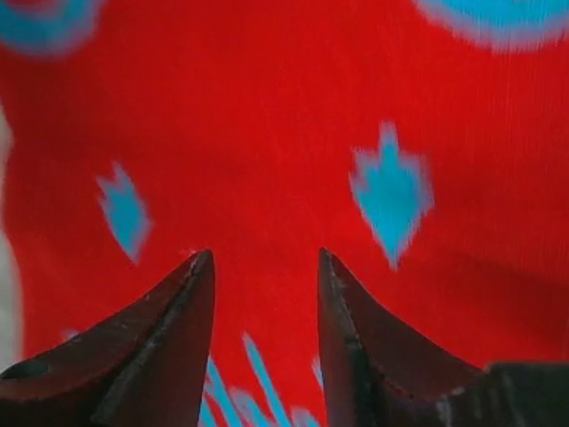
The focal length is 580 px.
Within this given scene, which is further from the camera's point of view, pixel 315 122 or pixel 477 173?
pixel 315 122

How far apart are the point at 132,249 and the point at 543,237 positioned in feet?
0.534

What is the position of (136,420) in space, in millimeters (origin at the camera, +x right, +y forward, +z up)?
(-20, 78, -28)

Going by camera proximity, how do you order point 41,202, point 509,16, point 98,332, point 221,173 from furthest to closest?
point 41,202
point 221,173
point 509,16
point 98,332

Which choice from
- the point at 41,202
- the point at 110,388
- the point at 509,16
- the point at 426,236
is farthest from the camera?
the point at 41,202

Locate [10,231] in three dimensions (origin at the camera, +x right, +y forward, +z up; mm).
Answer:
(-138, 288, -9)

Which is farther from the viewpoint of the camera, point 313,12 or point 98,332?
point 313,12

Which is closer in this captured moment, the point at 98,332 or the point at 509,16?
the point at 98,332

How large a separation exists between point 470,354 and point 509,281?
28 mm

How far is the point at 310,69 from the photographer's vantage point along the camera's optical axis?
0.193m

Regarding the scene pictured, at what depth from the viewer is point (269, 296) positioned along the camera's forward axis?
219 mm

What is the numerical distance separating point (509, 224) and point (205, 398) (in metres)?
0.143

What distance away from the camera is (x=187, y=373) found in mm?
115

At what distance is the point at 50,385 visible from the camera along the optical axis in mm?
66

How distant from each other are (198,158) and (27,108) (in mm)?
95

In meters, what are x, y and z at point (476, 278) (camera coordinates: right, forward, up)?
(0.061, 0.184, -0.021)

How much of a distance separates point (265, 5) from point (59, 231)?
0.482ft

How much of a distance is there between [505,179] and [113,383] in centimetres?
13.7

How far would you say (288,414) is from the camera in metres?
0.227

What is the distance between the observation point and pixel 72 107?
0.803ft

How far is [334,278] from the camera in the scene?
122 millimetres

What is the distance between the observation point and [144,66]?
0.736 ft

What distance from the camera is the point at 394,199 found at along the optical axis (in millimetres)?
189
